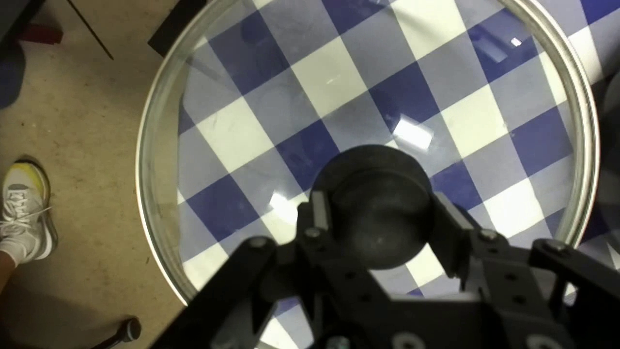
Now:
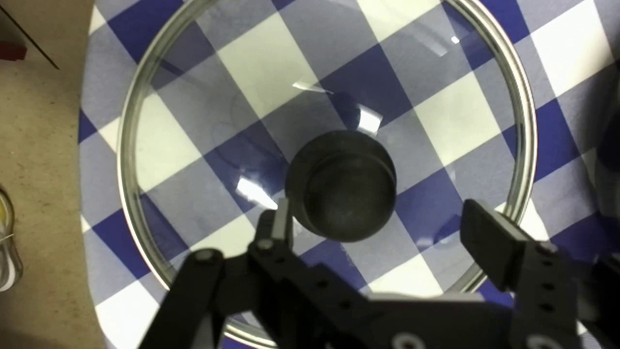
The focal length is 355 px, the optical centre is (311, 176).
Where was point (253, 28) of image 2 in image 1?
[320, 47]
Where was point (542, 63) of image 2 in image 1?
[547, 76]
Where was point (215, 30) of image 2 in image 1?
[292, 48]
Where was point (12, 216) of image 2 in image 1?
[49, 191]
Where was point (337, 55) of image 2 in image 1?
[385, 68]
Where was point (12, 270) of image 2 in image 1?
[49, 240]
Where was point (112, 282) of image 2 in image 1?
[198, 243]
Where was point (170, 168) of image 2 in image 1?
[250, 155]
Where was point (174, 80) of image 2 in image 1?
[257, 86]
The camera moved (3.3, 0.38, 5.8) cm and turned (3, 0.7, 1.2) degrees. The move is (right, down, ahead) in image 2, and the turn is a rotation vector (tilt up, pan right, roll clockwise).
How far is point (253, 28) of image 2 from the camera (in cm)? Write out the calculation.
Match in image 1: (320, 47)
Lens distortion: small
With the camera's turn undone = (320, 47) rotated by (-3, -0.7, -1.2) degrees = (313, 68)
Disparity in x = 313 − 253 = 60 px
Pixels from centre = 313 − 311 = 2 px
Depth = (focal length × move right − pixels from centre × move ahead) / disparity = (355 × 3.3 − 2 × 5.8) / 60 = (1171.5 − 11.6) / 60 = 1159.9 / 60 = 19.3 cm
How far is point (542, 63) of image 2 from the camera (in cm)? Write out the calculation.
Match in image 1: (547, 76)
Lens distortion: small
With the camera's turn undone = (547, 76) rotated by (-3, -0.7, -1.2) degrees = (536, 92)
Disparity in y = 92 − 63 = 29 px
Pixels from centre = 92 − 176 = -84 px
Depth = (focal length × move down − pixels from centre × move ahead) / disparity = (355 × 0.38 − (-84) × 5.8) / 29 = (134.9 − (-487.2)) / 29 = 622.1 / 29 = 21.5 cm
